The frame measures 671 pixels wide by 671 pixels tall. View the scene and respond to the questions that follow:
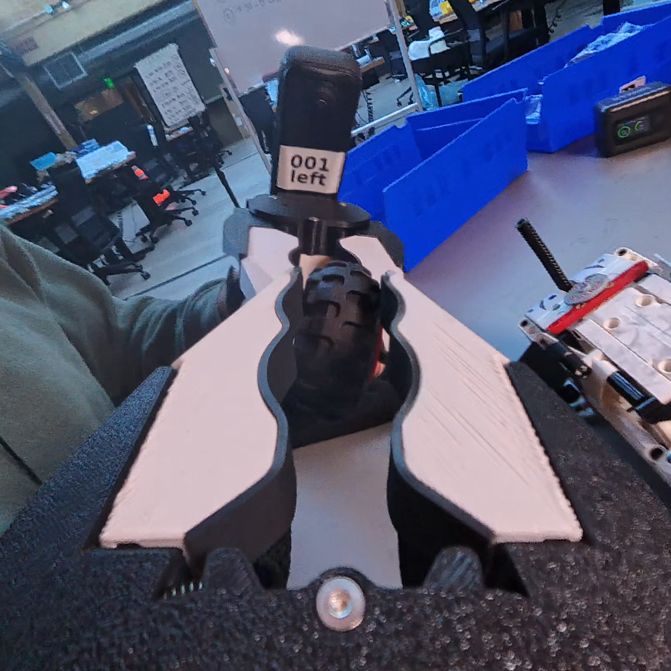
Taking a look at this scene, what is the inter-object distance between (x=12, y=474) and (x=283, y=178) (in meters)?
0.216

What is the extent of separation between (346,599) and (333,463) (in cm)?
27.2

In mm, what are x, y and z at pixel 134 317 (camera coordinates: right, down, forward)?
(-186, -19, 414)

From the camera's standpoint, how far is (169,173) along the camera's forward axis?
4784 millimetres

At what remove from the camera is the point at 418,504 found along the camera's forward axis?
71mm

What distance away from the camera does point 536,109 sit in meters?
0.637

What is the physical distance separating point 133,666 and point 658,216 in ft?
1.619

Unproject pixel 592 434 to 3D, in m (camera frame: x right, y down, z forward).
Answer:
(0.045, 0.017, 0.078)

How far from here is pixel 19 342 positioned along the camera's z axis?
0.938ft

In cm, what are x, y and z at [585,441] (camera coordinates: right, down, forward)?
(4.4, 1.8, 7.7)

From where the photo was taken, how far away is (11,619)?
0.056 meters

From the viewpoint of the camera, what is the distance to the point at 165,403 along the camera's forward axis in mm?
86

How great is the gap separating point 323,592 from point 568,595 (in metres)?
0.031

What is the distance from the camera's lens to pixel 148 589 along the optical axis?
5.8 centimetres

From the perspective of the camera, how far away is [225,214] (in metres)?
4.353

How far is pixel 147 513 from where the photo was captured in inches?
2.65
